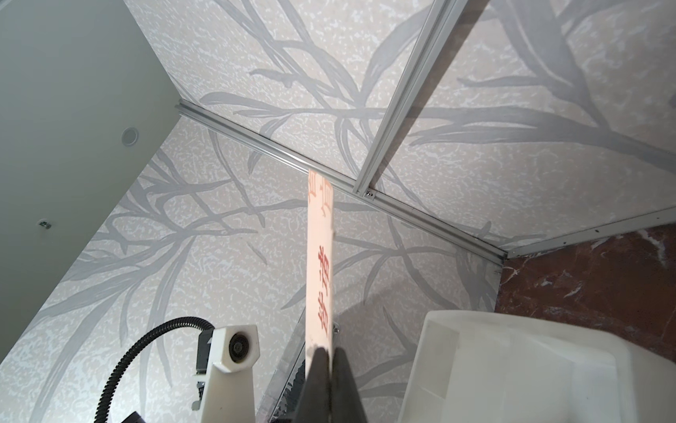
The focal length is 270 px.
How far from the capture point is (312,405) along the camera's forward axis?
0.068 metres

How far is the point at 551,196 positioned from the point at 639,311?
185mm

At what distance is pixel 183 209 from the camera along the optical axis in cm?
66.6

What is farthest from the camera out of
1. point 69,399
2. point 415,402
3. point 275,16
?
point 69,399

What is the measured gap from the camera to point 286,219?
0.694 meters

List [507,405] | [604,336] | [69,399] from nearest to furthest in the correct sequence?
[604,336] < [507,405] < [69,399]

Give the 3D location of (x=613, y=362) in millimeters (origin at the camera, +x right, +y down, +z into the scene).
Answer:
(153, 78, 155)

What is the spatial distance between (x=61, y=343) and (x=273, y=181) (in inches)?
22.32

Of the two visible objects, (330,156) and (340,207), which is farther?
(340,207)

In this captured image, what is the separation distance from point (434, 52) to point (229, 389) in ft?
1.196

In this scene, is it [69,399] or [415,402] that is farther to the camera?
[69,399]

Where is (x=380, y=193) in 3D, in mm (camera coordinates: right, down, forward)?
(110, -45, 711)

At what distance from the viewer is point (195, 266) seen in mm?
631

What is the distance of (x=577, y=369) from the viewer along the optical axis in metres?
0.191

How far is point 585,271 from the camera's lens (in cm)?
45.4

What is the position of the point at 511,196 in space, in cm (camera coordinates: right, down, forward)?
(32.9, -2.6, 52.0)

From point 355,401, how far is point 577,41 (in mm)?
381

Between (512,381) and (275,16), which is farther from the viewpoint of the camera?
(275,16)

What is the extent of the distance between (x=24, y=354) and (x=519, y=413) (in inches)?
34.55

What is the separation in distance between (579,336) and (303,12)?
0.437 m

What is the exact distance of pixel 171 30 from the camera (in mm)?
506

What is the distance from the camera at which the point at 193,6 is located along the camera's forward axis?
439 mm

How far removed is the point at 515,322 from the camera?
20.0cm
